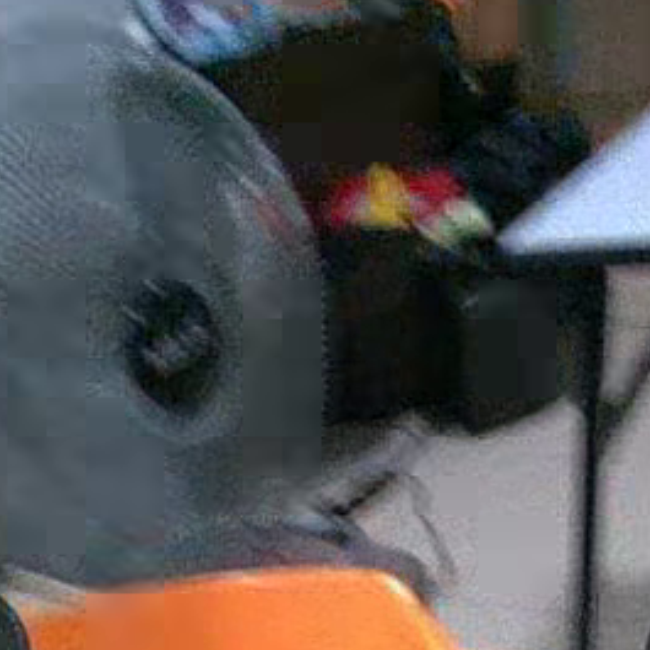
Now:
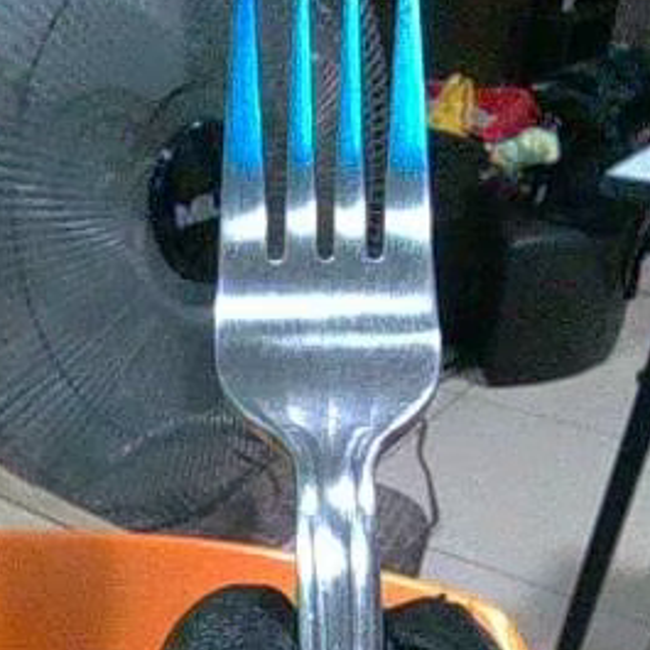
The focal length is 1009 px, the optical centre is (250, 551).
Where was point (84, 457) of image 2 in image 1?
[112, 568]
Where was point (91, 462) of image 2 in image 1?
[119, 571]
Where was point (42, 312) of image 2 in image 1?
[56, 457]
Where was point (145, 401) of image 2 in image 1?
[154, 511]
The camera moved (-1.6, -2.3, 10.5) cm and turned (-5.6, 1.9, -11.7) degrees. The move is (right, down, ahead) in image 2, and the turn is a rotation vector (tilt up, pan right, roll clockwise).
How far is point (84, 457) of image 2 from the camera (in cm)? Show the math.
Same point in image 1: (112, 568)
Lens distortion: small
Without the rotation = (112, 568) rotated by (5.6, -1.9, 11.7) degrees = (87, 438)
Disparity in y = 438 - 457 = -19 px
Pixels from centre = 438 - 551 = -113 px
Depth = (focal length * move down - pixels from centre * move ahead) / disparity = (1009 * (-2.3) - (-113) * 10.5) / (-19) = (-2320.7 - (-1186.5)) / (-19) = -1134.2 / (-19) = 59.7 cm
